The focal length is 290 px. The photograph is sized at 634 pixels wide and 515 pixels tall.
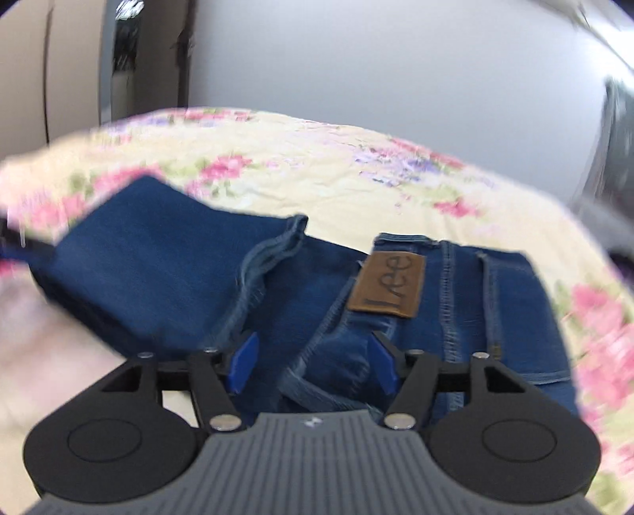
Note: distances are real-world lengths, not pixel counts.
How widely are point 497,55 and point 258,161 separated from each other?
1.92 m

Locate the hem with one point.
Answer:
[248, 275]

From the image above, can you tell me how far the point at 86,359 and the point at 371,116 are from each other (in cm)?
202.0

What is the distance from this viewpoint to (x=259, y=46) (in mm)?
1736

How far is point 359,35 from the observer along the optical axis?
1.52 m

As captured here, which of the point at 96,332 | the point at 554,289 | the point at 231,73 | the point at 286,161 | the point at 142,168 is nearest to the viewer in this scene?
the point at 96,332

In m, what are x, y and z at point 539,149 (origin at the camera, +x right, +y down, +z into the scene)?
(1.580, -0.808, 1.499)

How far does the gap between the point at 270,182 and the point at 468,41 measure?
6.235 ft

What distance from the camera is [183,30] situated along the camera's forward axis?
1594 mm

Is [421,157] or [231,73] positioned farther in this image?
[231,73]

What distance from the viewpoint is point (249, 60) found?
1.81 metres

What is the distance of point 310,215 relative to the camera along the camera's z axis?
39.5 centimetres

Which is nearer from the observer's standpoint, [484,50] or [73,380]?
[73,380]

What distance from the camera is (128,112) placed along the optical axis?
277.9cm

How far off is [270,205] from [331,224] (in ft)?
0.30

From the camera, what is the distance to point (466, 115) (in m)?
1.58

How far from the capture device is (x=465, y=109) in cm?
156.5

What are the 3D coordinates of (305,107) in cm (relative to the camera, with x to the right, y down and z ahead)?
(-5.8, -112.0, 189.6)
